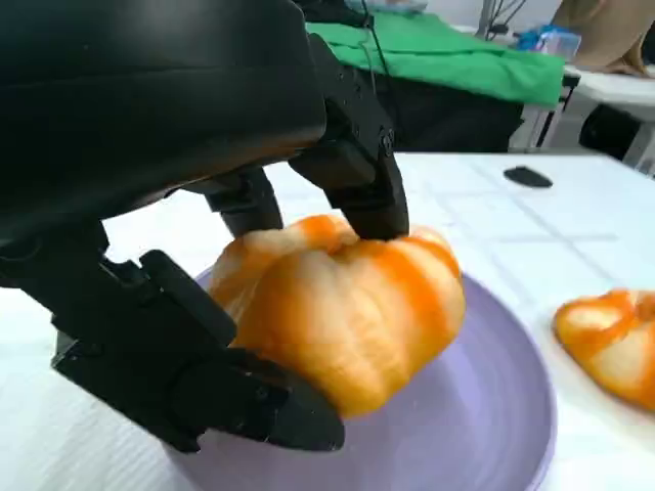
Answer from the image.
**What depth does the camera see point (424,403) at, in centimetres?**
Point (424,403) sits about 21.3 centimetres away.

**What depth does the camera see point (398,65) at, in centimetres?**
Point (398,65) sits about 65.1 centimetres away.

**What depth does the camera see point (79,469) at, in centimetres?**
Point (79,469) sits about 17.1 centimetres away.

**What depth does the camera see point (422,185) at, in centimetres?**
Point (422,185) sits about 46.1 centimetres away.

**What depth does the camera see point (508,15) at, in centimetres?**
Point (508,15) sits about 120.6 centimetres away.

